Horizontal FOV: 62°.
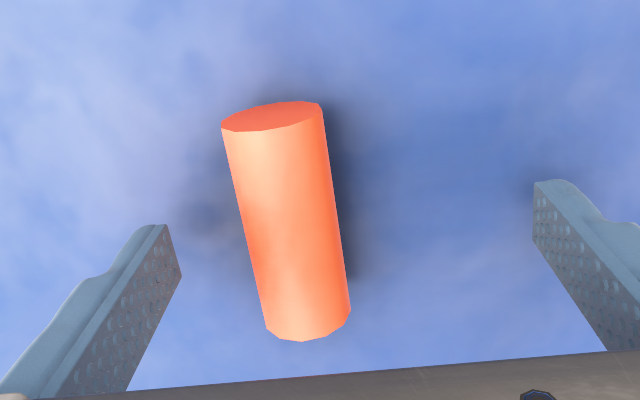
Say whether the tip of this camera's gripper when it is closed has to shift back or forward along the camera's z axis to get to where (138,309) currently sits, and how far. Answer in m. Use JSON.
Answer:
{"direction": "back", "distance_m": 0.027}

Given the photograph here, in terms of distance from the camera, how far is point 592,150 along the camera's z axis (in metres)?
0.170

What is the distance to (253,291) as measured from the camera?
19.6cm

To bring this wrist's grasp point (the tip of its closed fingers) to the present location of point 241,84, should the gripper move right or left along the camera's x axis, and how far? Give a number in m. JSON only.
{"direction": "left", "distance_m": 0.033}

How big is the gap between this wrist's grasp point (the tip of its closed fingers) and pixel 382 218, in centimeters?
2.3

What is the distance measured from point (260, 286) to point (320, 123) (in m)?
0.056

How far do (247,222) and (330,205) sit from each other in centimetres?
2.5

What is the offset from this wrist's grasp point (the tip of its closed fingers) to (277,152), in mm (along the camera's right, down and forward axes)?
(-20, -23, -21)

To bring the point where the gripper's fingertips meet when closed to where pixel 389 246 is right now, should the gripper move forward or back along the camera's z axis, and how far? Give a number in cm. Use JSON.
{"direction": "forward", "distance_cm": 2.3}

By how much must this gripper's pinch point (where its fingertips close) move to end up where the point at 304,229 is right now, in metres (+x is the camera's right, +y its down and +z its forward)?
(-0.013, -0.001, -0.011)

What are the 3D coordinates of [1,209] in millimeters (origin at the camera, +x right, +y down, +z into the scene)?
(-112, 3, 186)

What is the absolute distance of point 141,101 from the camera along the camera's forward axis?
0.551 feet

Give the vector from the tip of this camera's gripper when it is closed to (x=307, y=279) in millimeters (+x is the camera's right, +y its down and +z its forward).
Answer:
(-13, 14, -4)

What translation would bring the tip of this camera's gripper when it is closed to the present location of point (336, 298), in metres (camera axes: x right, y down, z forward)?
(-0.004, 0.022, 0.004)

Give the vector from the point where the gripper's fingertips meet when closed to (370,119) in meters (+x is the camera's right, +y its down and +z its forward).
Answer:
(0.007, -0.035, 0.005)

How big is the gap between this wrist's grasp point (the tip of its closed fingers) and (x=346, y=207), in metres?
0.019

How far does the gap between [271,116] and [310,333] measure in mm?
69

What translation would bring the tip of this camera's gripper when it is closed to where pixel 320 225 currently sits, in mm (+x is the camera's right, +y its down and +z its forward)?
(-9, -2, -8)

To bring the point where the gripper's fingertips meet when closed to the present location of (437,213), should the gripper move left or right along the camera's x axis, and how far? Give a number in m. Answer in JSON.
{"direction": "right", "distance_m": 0.031}

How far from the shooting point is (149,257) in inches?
5.84
